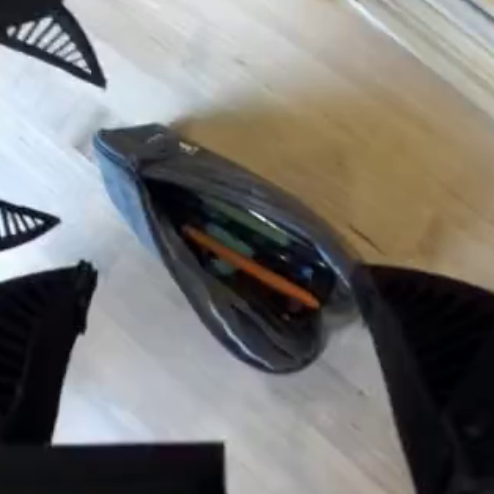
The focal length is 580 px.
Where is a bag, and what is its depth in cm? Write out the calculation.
Pixel: (258, 261)
Opposite edges: (120, 130), (326, 335)
Span in pixels = sqrt((326 - 120)^2 + (335 - 130)^2) = 291 px
Physical span ≈ 21.9 cm
Depth = focal length * physical span / span in pixels = 580 * 21.9 / 291 = 43.6 cm
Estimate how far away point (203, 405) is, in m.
0.460
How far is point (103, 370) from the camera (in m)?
0.488
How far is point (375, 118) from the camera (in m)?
0.453
